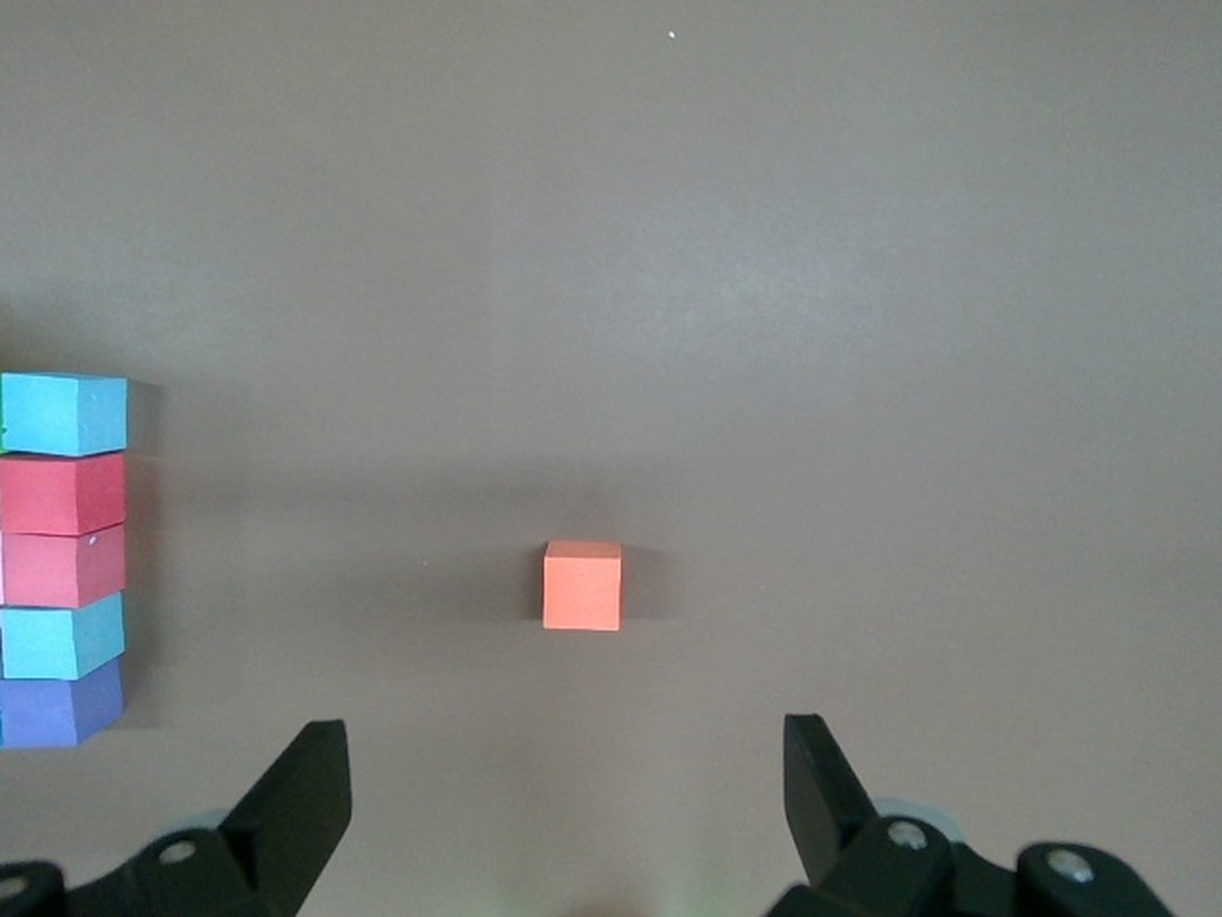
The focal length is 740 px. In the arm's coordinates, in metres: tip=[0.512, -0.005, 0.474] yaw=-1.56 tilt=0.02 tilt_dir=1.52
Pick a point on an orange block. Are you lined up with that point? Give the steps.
Orange block: pixel (579, 568)
Spot straight below the gripper: (609, 467)
Gap right in the image ~ -0.024 m
Gap up in the image ~ -0.075 m
Image right, in the arm's axes = (cos(yaw), sin(yaw)) = (cos(-1.56), sin(-1.56)) = (0.011, -1.000)
Image up, in the arm's axes = (-sin(yaw), cos(yaw)) = (1.000, 0.011)
Move = gap right * image right + gap up * image up = -0.024 * (0.011, -1.000) + (-0.075) * (1.000, 0.011) = (-0.075, 0.023) m
New position = tip + move = (0.512, -0.005) + (-0.075, 0.023) = (0.437, 0.018) m
Distance to move = sqrt((-0.075)**2 + 0.023**2) = 0.078 m
Lined up (within 0.02 m)? 0.078 >= 0.02, so no
